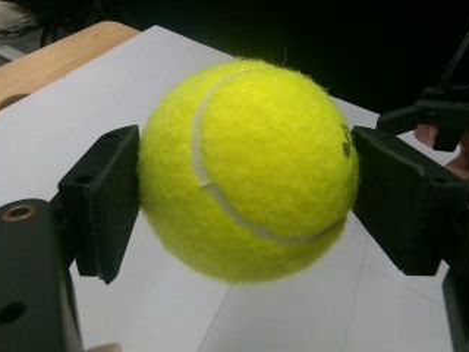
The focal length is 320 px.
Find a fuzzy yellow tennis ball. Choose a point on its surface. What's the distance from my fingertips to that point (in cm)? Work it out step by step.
Where the fingertips would meet: at (237, 162), depth ≈ 10.8 cm
Fuzzy yellow tennis ball: at (248, 157), depth ≈ 6.5 cm
Ahead = object depth - fingertip depth = 6.5 - 10.8 = -4.3 cm
Right of the fingertips ≈ 0.0 cm
Down from the fingertips ≈ 0.1 cm
Distance = √(ahead² + right² + down²) = √((-4.3)² + 0.0² + 0.1²) = 4.3 cm
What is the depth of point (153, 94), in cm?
39.9
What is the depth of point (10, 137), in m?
0.315
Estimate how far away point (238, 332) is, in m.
0.227
